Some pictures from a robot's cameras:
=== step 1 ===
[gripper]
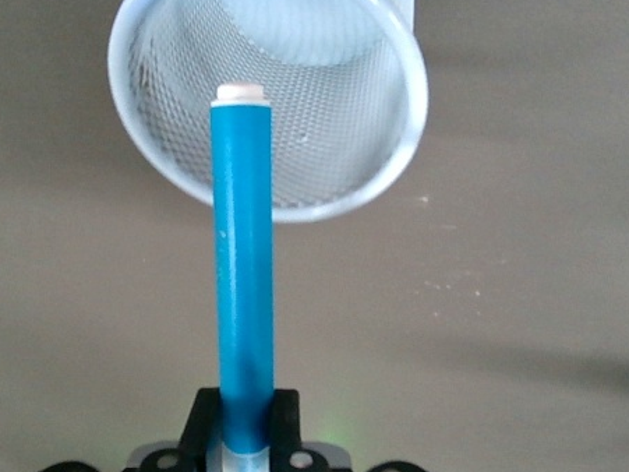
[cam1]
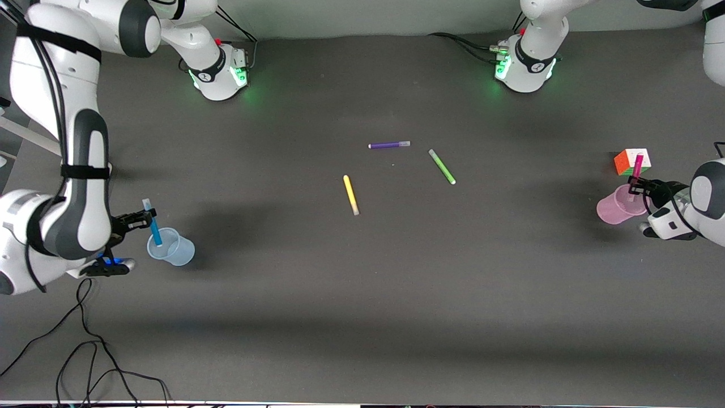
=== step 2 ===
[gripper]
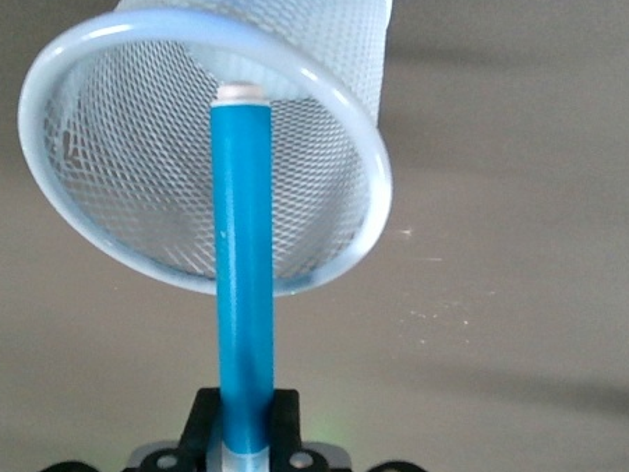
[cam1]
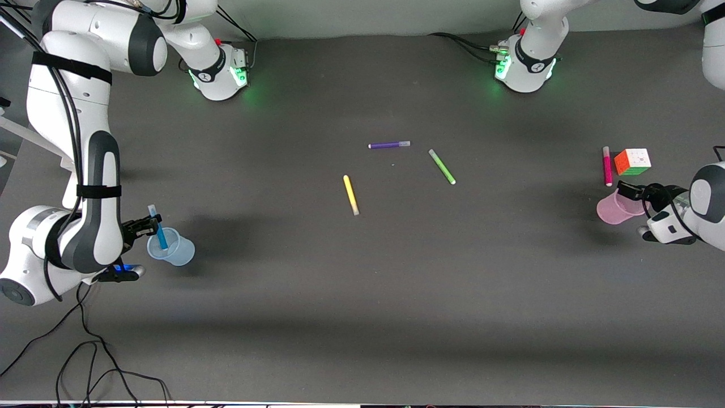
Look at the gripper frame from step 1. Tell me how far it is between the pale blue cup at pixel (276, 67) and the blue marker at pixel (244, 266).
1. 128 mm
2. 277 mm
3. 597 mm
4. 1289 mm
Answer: 1
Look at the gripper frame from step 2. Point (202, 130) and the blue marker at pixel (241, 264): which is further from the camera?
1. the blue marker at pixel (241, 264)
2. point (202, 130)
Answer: 2
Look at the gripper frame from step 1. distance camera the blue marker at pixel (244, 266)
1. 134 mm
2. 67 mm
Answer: 1
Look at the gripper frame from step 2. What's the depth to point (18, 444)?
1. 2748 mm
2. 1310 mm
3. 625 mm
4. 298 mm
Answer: 3
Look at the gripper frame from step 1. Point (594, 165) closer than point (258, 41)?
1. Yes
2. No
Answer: 2
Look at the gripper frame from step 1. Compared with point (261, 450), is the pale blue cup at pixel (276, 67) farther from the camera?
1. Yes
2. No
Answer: 1
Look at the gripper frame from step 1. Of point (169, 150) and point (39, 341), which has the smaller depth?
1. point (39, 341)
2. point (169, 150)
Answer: 2
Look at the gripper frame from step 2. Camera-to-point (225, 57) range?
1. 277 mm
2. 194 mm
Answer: 2
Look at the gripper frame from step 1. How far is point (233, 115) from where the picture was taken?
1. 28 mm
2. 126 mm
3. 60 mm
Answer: 2
